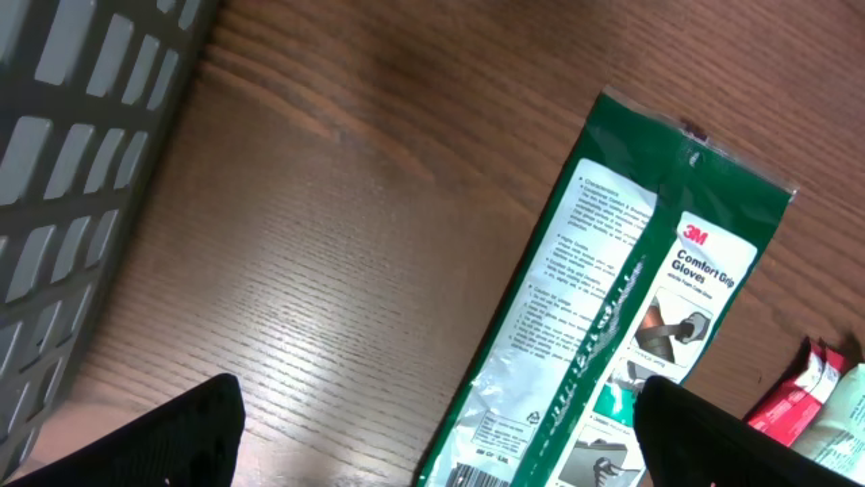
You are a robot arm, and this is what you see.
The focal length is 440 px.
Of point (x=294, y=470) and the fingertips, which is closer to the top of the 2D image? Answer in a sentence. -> The fingertips are closer to the top edge than point (x=294, y=470).
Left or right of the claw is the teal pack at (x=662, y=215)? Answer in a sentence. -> Measured against the claw, the teal pack at (x=662, y=215) lies right.
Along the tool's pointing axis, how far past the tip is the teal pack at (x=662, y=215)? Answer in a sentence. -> The axial distance from the jaws to the teal pack at (x=662, y=215) is 0.166 meters.
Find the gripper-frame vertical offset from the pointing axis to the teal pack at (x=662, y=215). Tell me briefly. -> Move 0.025 meters down.
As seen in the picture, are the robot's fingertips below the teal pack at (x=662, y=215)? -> Yes.
